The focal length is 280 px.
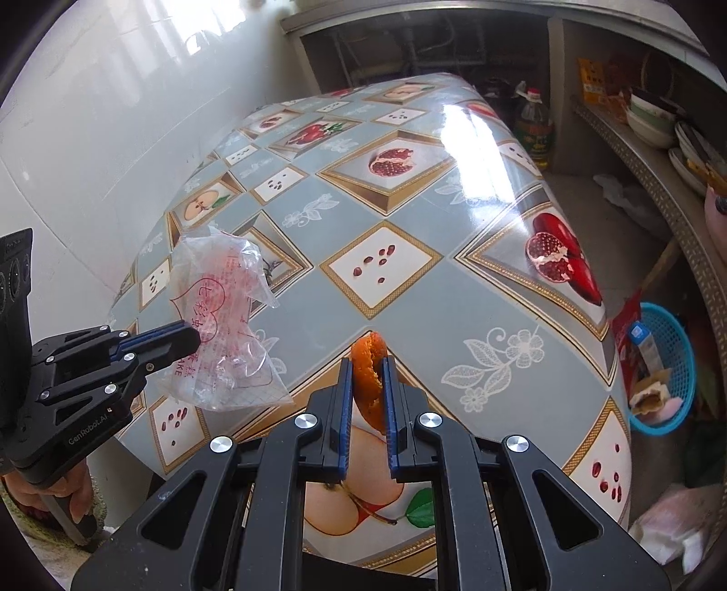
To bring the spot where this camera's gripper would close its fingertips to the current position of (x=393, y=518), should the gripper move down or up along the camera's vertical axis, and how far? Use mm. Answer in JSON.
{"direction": "down", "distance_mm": 75}

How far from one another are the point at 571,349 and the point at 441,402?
0.261ft

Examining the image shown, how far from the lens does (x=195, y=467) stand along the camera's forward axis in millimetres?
50

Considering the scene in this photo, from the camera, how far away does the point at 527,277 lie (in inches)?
6.21

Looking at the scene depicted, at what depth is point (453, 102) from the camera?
345mm

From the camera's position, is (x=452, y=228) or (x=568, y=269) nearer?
(x=568, y=269)

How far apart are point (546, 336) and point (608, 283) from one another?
738 millimetres

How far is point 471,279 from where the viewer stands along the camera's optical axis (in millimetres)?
171

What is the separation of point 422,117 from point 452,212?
0.22 metres

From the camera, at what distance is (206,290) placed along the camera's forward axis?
152mm

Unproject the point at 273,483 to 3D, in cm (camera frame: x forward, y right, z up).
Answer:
(5.1, -2.2, -4.2)

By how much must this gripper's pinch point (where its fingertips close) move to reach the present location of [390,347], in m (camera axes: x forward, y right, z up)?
(0.035, 0.010, 0.008)

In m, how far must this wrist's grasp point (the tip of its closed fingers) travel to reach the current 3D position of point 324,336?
0.06

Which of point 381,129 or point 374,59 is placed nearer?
point 381,129

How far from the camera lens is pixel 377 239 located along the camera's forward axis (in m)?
0.21

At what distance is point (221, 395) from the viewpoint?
0.472ft

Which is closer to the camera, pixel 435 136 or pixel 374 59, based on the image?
pixel 435 136

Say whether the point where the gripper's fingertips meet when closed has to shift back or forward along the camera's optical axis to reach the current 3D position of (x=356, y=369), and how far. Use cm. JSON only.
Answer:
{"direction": "back", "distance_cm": 2.2}

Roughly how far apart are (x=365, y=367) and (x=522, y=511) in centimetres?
7.8

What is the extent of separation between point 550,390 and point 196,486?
0.15m

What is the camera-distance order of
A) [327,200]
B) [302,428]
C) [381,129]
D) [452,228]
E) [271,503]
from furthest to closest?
[381,129] → [327,200] → [452,228] → [302,428] → [271,503]

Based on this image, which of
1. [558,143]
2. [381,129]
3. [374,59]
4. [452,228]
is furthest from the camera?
[374,59]

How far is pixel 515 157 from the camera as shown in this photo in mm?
235

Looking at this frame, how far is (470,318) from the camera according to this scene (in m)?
0.16

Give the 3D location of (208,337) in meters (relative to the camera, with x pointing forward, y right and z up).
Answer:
(0.150, -0.100, -0.023)

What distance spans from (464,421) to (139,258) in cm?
47.6

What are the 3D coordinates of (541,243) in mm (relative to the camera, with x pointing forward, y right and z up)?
(167, 118, 39)
